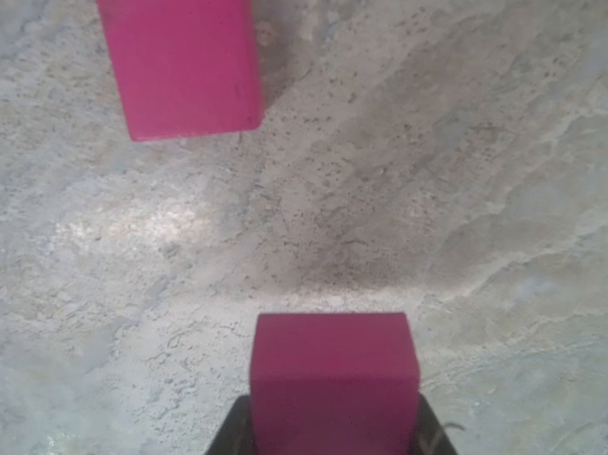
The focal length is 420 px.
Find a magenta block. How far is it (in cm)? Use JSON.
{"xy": [335, 372], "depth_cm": 7.8}
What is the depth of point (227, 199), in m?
0.115
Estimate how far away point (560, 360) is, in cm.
13.7
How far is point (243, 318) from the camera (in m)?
0.127
